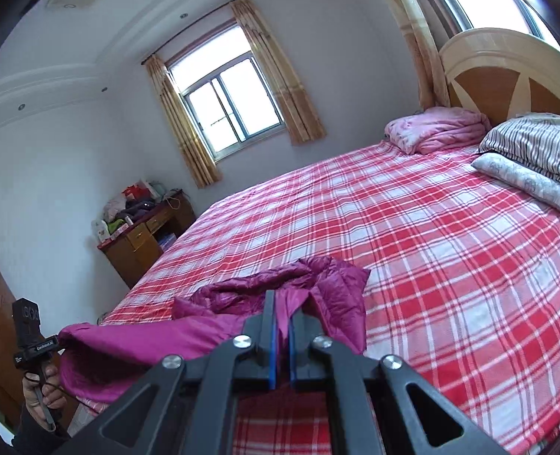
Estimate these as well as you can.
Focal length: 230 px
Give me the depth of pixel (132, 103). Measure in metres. Somewhere near 2.240 m.
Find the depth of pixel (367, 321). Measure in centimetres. 30.7 cm or so.
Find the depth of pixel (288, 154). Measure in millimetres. Pixel (288, 154) sits about 2285 mm away.
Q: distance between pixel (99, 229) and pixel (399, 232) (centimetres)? Best guess: 250.3 cm.
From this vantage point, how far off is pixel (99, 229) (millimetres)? Roughly 1798 mm from the viewpoint.
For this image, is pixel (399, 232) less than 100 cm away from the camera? Yes
